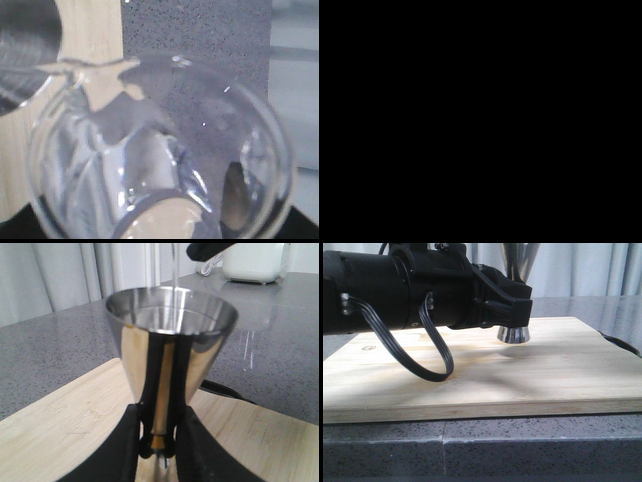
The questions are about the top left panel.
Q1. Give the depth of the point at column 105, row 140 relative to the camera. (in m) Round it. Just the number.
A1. 0.12

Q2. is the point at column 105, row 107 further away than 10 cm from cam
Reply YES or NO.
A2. YES

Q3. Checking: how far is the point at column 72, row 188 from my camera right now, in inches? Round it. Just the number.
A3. 4

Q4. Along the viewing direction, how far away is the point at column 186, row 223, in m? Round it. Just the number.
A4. 0.11

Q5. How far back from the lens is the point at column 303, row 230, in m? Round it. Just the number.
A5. 0.08

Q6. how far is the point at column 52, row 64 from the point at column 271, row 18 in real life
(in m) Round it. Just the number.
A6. 0.52

